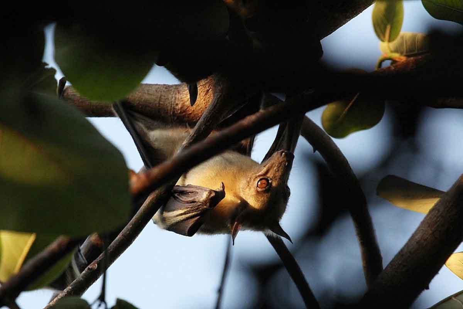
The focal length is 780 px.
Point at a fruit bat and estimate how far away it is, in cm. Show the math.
Position in the image: (222, 172)
Opposite edges: (114, 109), (289, 237)
Size in the image = √((289 − 114)² + (237 − 109)²) = 217 px
True size ≈ 19.7 cm
Depth = focal length × true size / size in the image = 780 × 19.7 / 217 = 70.8 cm
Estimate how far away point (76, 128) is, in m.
0.403
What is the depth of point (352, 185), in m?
0.727
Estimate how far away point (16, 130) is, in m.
0.400
